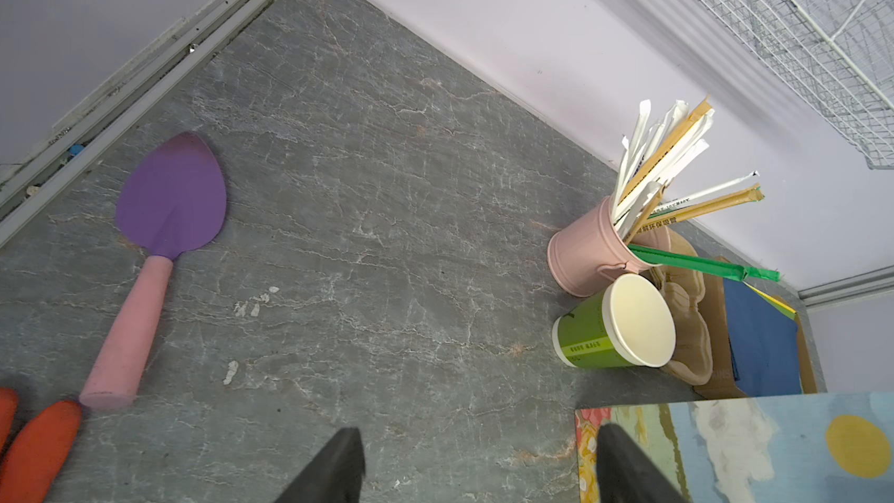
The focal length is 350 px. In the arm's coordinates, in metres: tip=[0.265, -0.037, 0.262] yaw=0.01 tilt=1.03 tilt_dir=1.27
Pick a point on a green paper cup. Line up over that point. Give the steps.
Green paper cup: pixel (616, 332)
Spot straight below the gripper: (329, 451)
Error right in the picture ≈ 0.227 m
Error up in the picture ≈ 0.092 m
Picture right, in the arm's axes = (cos(yaw), sin(yaw)) = (cos(0.01), sin(0.01)) = (1.000, 0.010)
Picture up, in the arm's axes = (-sin(yaw), cos(yaw)) = (-0.010, 1.000)
Move = error right × picture right + error up × picture up = 0.227 × (1.000, 0.010) + 0.092 × (-0.010, 1.000) = (0.226, 0.094) m
New position = tip + move = (0.265, -0.037) + (0.226, 0.094) = (0.491, 0.057) m
Distance to move = √(0.226² + 0.094²) = 0.245 m
Lined up before moving (within 0.02 m)? 0.245 ≥ 0.02, so no
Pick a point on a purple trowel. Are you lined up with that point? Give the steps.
Purple trowel: pixel (171, 205)
Spot straight below the gripper: (329, 451)
Error right in the picture ≈ -0.158 m
Error up in the picture ≈ 0.173 m
Picture right, in the arm's axes = (cos(yaw), sin(yaw)) = (cos(0.01), sin(0.01)) = (1.000, 0.010)
Picture up, in the arm's axes = (-sin(yaw), cos(yaw)) = (-0.010, 1.000)
Move = error right × picture right + error up × picture up = -0.158 × (1.000, 0.010) + 0.173 × (-0.010, 1.000) = (-0.160, 0.171) m
New position = tip + move = (0.265, -0.037) + (-0.160, 0.171) = (0.105, 0.134) m
Distance to move = √((-0.160)² + 0.171²) = 0.234 m
Lined up (within 0.02 m)? 0.234 ≥ 0.02, so no
